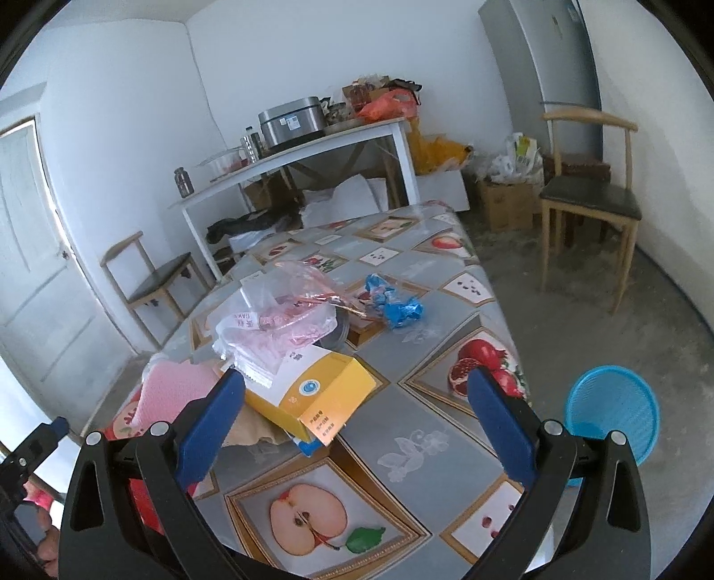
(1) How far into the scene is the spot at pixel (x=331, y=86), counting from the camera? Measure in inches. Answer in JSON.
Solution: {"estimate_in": 68.6}
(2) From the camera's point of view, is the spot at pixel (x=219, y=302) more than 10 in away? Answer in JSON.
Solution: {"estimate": true}
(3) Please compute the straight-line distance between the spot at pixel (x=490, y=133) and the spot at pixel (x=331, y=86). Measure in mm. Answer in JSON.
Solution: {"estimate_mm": 1330}
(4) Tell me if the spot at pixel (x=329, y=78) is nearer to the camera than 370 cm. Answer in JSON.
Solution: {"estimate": true}
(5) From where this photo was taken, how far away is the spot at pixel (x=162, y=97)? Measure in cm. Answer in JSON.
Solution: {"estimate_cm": 139.7}
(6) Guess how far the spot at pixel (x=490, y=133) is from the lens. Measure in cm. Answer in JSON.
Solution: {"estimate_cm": 172.4}
